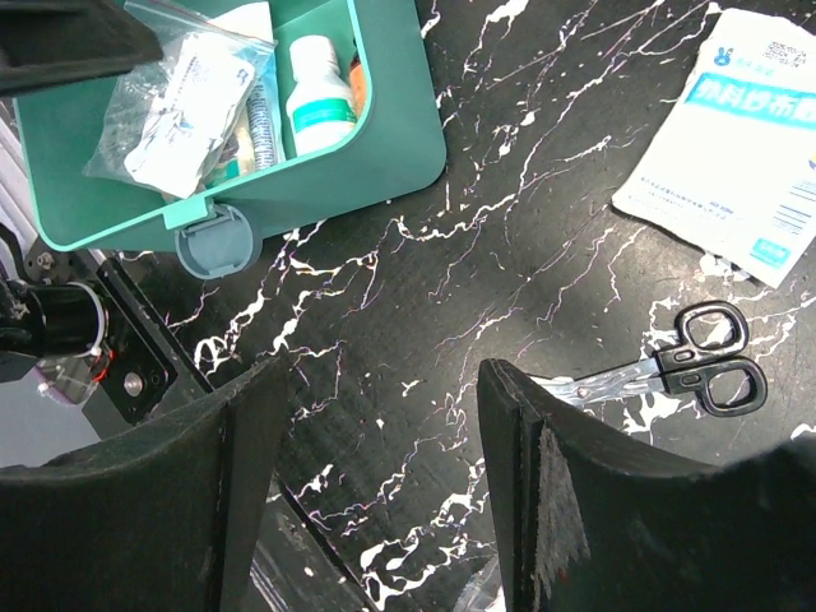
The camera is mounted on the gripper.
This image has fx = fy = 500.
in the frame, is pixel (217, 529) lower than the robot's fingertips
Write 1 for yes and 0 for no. 1
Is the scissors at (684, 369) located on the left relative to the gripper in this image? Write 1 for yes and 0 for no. 0
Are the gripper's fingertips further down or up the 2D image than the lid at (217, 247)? down
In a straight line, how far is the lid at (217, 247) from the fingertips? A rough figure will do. 0.15 m
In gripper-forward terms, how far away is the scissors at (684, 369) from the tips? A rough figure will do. 0.06 m
